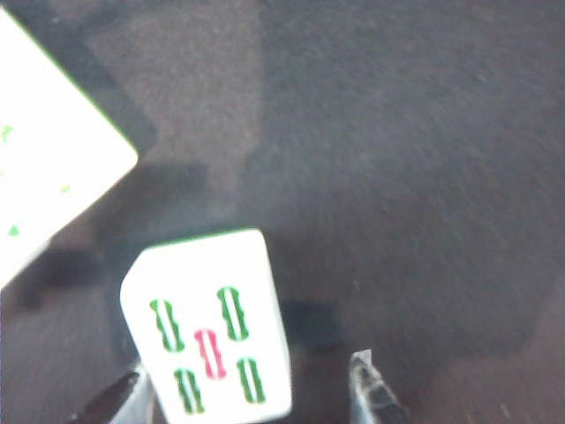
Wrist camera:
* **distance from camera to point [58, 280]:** 5 in.
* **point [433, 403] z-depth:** 5 in.
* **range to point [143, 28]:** 4 in.
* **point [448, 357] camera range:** 5 in.
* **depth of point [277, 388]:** 4 in.
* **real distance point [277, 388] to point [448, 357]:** 2 in.
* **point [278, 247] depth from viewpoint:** 4 in.
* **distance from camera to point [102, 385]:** 5 in.
